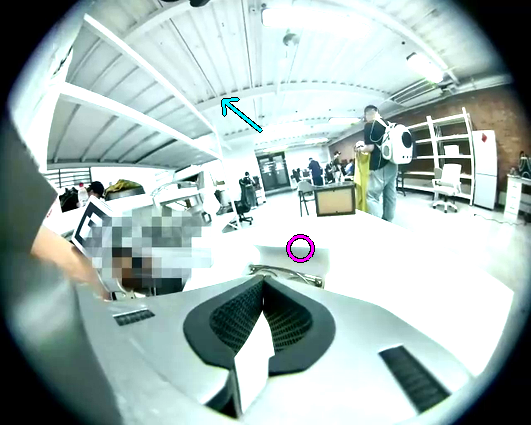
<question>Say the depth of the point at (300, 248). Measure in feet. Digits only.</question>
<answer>0.7</answer>
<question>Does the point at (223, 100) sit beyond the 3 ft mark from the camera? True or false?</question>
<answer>True</answer>
